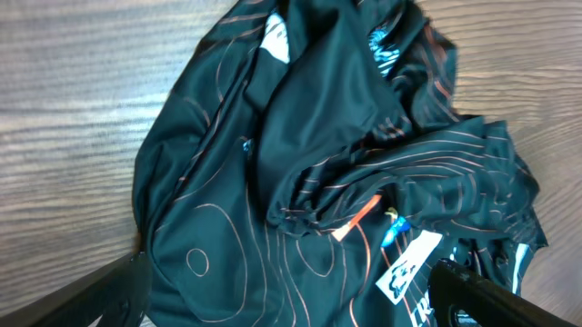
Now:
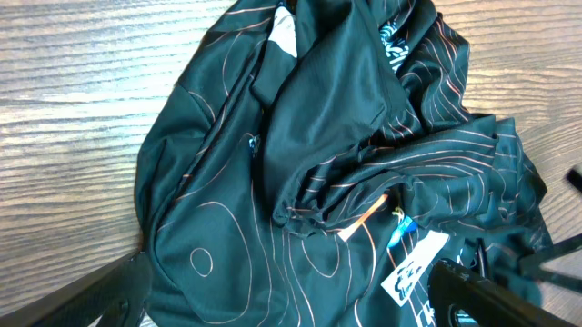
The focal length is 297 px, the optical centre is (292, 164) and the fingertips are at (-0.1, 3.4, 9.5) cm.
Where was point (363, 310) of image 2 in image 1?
[358, 309]
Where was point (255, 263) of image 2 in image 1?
[250, 263]
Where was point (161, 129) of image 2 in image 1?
[157, 134]
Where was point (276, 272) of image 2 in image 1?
[271, 272]
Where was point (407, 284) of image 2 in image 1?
[402, 283]
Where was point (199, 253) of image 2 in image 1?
[195, 254]
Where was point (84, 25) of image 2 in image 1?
[82, 36]
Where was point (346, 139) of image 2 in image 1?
[338, 141]
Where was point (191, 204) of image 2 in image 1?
[187, 206]
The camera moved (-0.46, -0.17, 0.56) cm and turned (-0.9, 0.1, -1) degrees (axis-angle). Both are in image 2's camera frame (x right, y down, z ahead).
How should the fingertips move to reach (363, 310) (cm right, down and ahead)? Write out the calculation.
In image 1: (358, 309)
Lens distortion: small
Corrected for the turn = (358, 309) rotated by (0.9, -0.1, 1) degrees = (354, 304)
Disparity in x = 354 - 363 = -9 px, too small to triangulate
Estimated depth ≈ 21.7 cm
Right of the camera = (x - centre x) · depth / focal length = (363 - 292) · 21.7 / 297 = 5.2 cm
Down from the camera = (y - centre y) · depth / focal length = (310 - 164) · 21.7 / 297 = 10.7 cm
From the fingertips = (right, down, depth) - fingertips = (5.2, 10.7, 21.7) - (-0.1, 3.4, 9.5) = (5.3, 7.3, 12.2) cm
Is that point where the fingertips would close? no
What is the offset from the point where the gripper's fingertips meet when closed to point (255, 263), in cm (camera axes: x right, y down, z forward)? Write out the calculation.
In image 1: (250, 263)
Lens distortion: small
Corrected for the turn = (250, 263) rotated by (0.9, -0.1, 1) degrees = (248, 257)
Disparity in x = 248 - 255 = -7 px, too small to triangulate
Estimated depth ≈ 17.5 cm
Right of the camera = (x - centre x) · depth / focal length = (255 - 292) · 17.5 / 297 = -2.2 cm
Down from the camera = (y - centre y) · depth / focal length = (263 - 164) · 17.5 / 297 = 5.8 cm
From the fingertips = (right, down, depth) - fingertips = (-2.2, 5.8, 17.5) - (-0.1, 3.4, 9.5) = (-2.1, 2.4, 8.0) cm
Is that point where the fingertips would close? no
